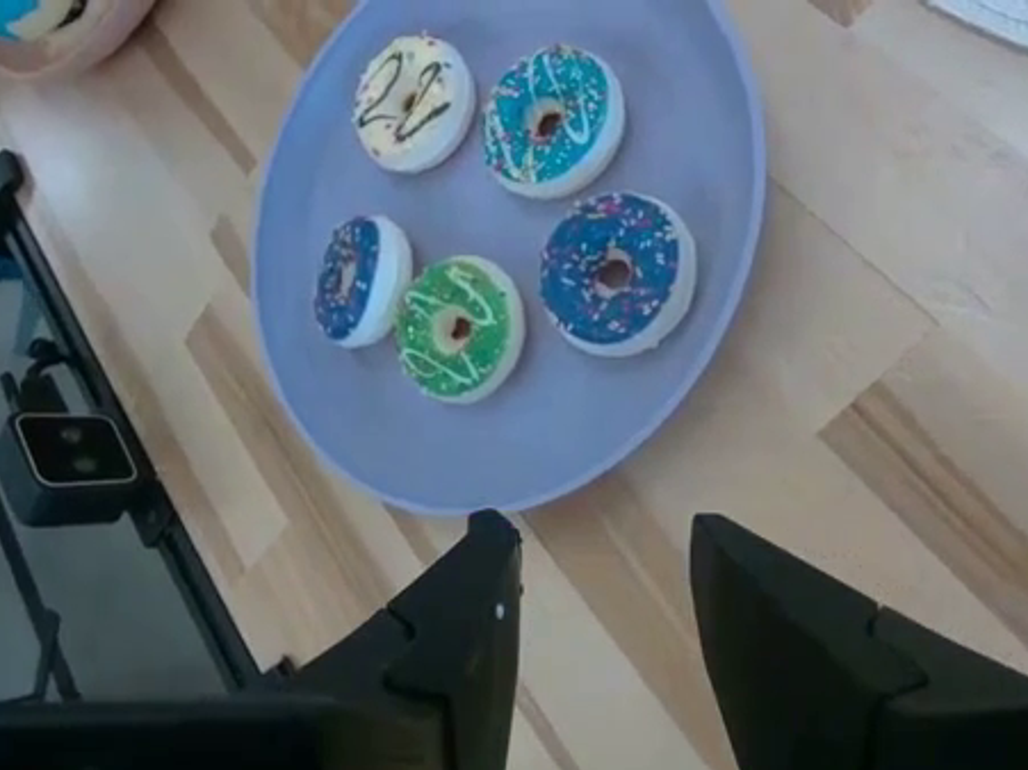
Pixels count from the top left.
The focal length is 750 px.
Would a 2 centimeters slot accommodate the blue-iced donut at <616, 288> widthwise? True or false?
false

The purple plate at <500, 454> is how far from the camera?
24.1 centimeters

From where this photo was taken, how far away is the blue-iced donut at <616, 288>?
22.4 centimeters

